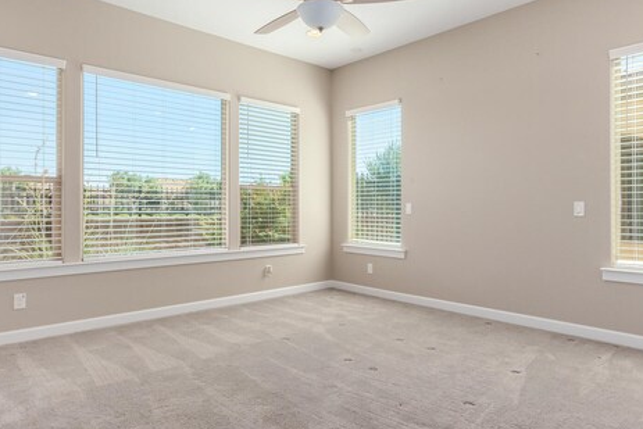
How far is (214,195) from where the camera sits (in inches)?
198

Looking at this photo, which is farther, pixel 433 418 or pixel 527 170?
pixel 527 170

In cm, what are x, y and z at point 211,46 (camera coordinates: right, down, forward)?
(-121, -186, 489)

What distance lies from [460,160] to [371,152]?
4.32 feet

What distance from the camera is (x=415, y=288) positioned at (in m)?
5.15

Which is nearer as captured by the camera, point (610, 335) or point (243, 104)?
point (610, 335)

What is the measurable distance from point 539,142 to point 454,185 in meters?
0.97

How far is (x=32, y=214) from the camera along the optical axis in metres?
3.85

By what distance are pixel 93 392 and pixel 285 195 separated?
330 cm

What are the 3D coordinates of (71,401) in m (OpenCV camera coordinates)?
(-1.45, 1.09, 2.68)

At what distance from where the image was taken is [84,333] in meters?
4.00

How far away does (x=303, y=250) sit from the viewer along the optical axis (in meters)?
5.81

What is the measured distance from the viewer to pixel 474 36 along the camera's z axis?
178 inches

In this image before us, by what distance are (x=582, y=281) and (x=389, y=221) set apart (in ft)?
7.31

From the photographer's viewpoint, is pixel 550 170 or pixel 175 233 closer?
pixel 550 170

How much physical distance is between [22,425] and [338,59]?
483 cm

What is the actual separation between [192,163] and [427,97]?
8.85 ft

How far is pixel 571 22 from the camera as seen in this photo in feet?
12.5

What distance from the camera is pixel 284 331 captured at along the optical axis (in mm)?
4099

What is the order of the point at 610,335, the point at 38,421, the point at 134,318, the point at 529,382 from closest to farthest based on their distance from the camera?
the point at 38,421
the point at 529,382
the point at 610,335
the point at 134,318

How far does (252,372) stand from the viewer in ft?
10.2

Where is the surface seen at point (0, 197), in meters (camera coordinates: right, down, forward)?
(-2.62, -0.14, 3.69)

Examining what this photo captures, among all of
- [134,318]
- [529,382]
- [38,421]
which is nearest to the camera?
[38,421]
